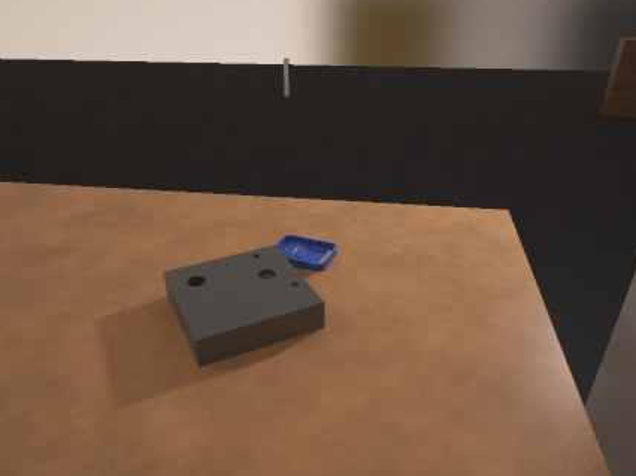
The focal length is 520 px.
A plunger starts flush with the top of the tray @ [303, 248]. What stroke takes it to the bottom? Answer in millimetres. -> 9 mm
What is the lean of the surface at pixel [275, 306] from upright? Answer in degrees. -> 90°
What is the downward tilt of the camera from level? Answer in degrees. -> 29°
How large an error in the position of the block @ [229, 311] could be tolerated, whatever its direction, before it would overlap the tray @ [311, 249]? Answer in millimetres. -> 11 mm
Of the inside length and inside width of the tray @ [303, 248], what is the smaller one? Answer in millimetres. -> 55 mm
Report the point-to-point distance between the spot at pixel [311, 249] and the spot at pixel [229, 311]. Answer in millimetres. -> 200 mm
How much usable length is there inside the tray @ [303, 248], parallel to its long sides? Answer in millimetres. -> 74 mm
